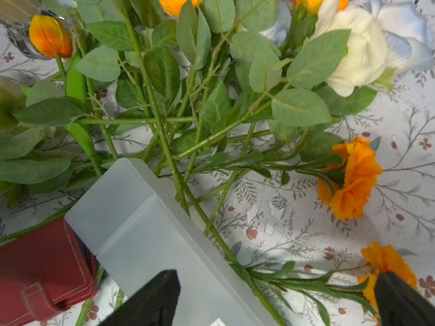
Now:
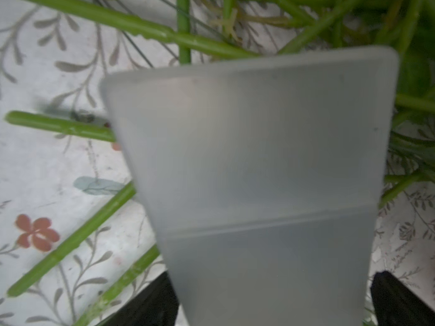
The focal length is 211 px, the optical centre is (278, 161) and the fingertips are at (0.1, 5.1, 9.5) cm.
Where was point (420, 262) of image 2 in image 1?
[307, 215]
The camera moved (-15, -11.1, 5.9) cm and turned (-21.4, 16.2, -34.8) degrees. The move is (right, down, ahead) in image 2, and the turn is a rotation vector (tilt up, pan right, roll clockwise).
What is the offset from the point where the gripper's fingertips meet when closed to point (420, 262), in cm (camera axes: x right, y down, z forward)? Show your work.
Same point in image 1: (307, 215)
Lens distortion: small
Corrected for the turn = (307, 215) rotated by (21.4, -16.2, 34.8) degrees = (238, 128)
Parallax in x = 238 - 420 = -182 px
Pixels from centre = 238 - 278 = -40 px
Depth = (focal length · move right - pixels from centre · move ahead) / parallax = (211 · (-15) - (-40) · 5.9) / (-182) = (-3165 - (-236)) / (-182) = -2929 / (-182) = 16.1 cm
Right of the camera ≈ 10.8 cm
Down from the camera ≈ 7.2 cm
From the fingertips = (right, down, depth) - fingertips = (10.8, 7.2, 16.1) - (0.1, 5.1, 9.5) = (10.7, 2.1, 6.6) cm
If I closed now, would that point be between the fingertips? no
